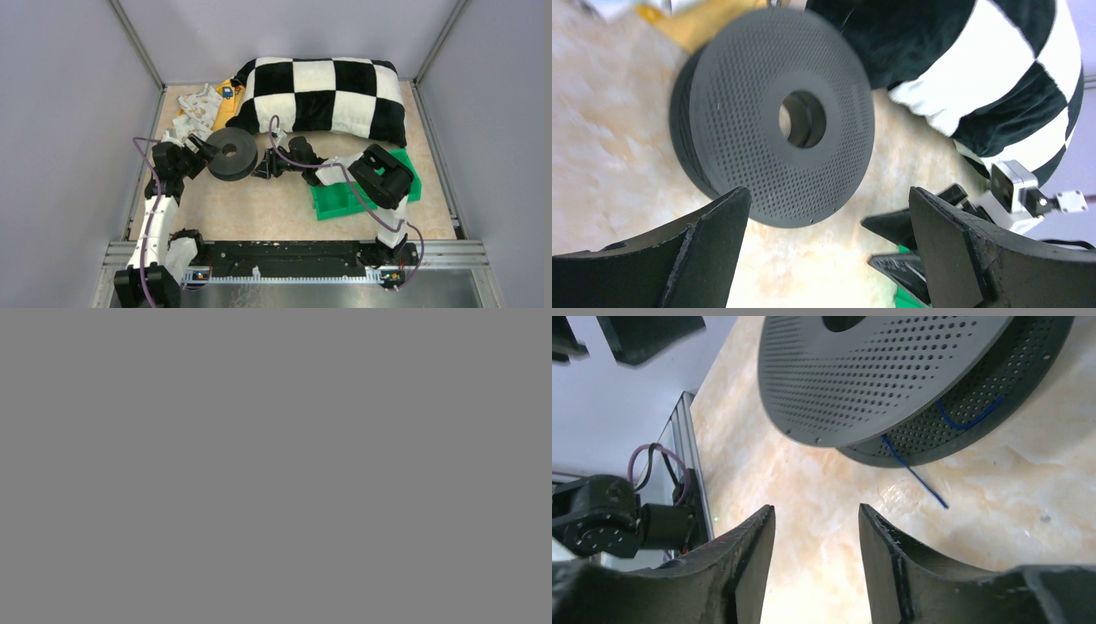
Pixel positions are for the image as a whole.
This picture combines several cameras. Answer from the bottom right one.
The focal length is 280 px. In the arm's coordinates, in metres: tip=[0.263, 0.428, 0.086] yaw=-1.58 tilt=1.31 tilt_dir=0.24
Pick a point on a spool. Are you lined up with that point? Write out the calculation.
Spool: pixel (872, 373)
Spot straight below the gripper: (883, 525)
Offset right in the picture ≈ 0.041 m (measured parallel to the ground, though from here the point appears left of the landing spot)
Offset up in the picture ≈ 0.064 m
Picture right, in the arm's axes = (cos(yaw), sin(yaw)) = (cos(-1.58), sin(-1.58)) = (-0.009, -1.000)
Picture up, in the arm's axes = (-sin(yaw), cos(yaw)) = (1.000, -0.009)
Move = offset right × picture right + offset up × picture up = 0.041 × (-0.009, -1.000) + 0.064 × (1.000, -0.009) = (0.064, -0.042) m
New position = tip + move = (0.263, 0.428) + (0.064, -0.042) = (0.327, 0.386) m
Distance to move = √(0.064² + (-0.042)²) = 0.077 m
Lined up (within 0.02 m)? 0.077 ≥ 0.02, so no
